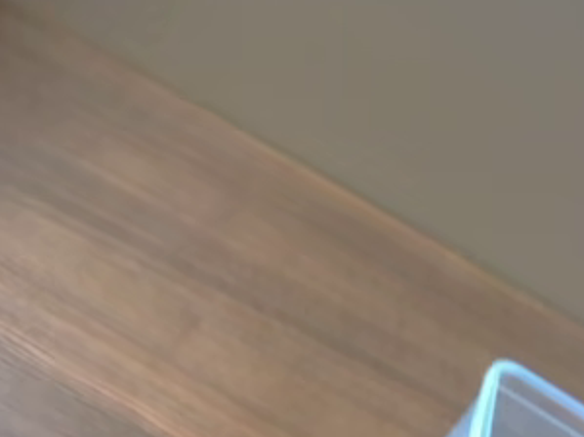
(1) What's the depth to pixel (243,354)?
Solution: 41.3cm.
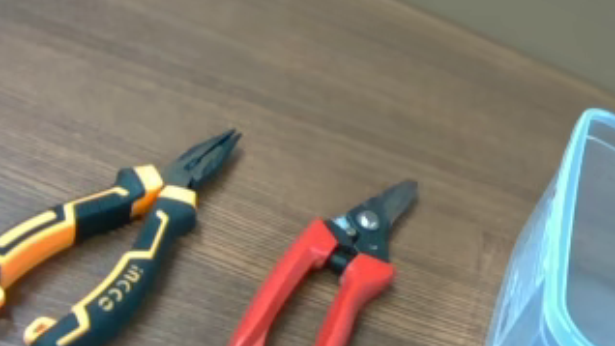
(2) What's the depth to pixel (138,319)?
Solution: 27.5cm.
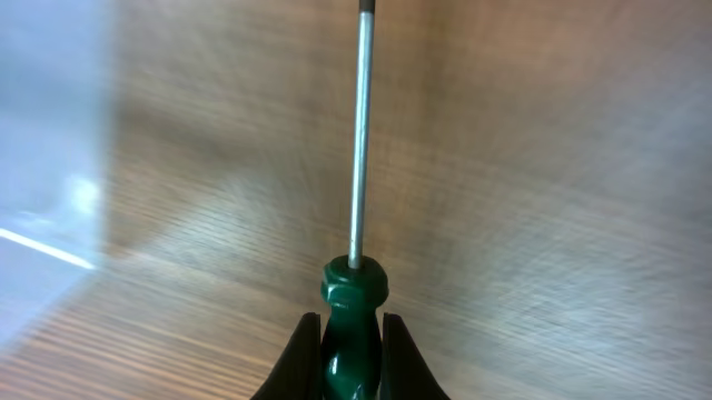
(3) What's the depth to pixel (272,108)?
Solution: 9.9cm.
